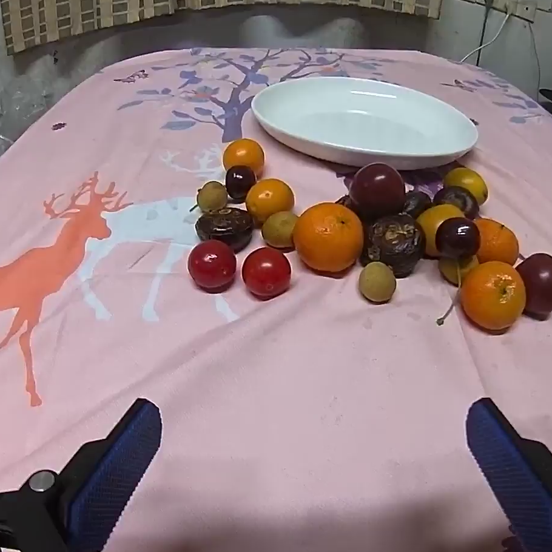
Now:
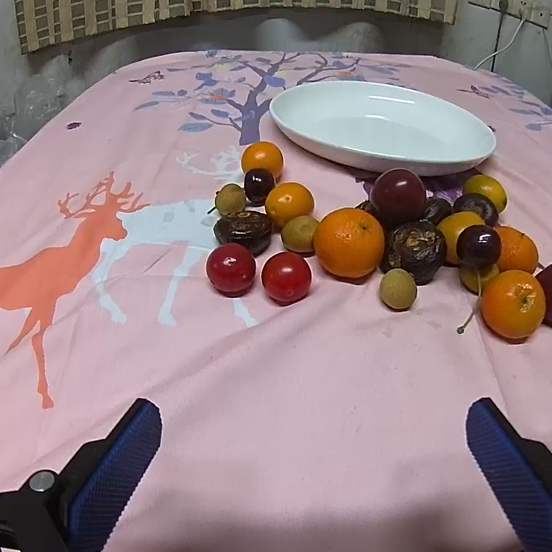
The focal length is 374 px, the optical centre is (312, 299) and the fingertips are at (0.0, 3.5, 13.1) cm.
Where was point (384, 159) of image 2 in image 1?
[365, 154]
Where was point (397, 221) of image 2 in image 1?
[376, 214]
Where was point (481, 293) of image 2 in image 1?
[461, 284]
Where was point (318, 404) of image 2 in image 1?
[300, 396]
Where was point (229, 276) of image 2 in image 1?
[210, 272]
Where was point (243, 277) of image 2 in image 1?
[224, 273]
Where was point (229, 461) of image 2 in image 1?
[215, 454]
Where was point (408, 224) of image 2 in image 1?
[387, 218]
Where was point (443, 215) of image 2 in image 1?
[423, 208]
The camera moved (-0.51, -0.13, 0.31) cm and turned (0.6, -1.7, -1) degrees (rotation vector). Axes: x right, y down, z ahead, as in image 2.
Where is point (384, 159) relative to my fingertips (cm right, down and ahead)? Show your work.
Match in image 1: (365, 154)
Lens distortion: small
Corrected for the turn = (365, 154) rotated by (-0.6, 1.7, 1) degrees = (379, 159)
Parallax in x = 379 − 384 = -5 px, too small to triangulate
Depth by eye ≈ 29.7 cm
Right of the camera ≈ 6.1 cm
Down from the camera ≈ -11.9 cm
Offset = (right, down, depth) − fingertips = (6.1, -11.9, 29.7) − (0.0, 3.5, 13.1) = (6.1, -15.4, 16.6) cm
Between the fingers? no
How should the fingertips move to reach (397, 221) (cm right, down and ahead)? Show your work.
Match in image 1: (376, 214)
Lens distortion: small
Corrected for the turn = (376, 214) rotated by (-0.6, 1.7, 1) degrees = (389, 219)
Parallax in x = 389 − 397 = -8 px, too small to triangulate
Depth by eye ≈ 24.5 cm
Right of the camera ≈ 5.7 cm
Down from the camera ≈ -5.3 cm
Offset = (right, down, depth) − fingertips = (5.7, -5.3, 24.5) − (0.0, 3.5, 13.1) = (5.7, -8.8, 11.4) cm
Between the fingers? no
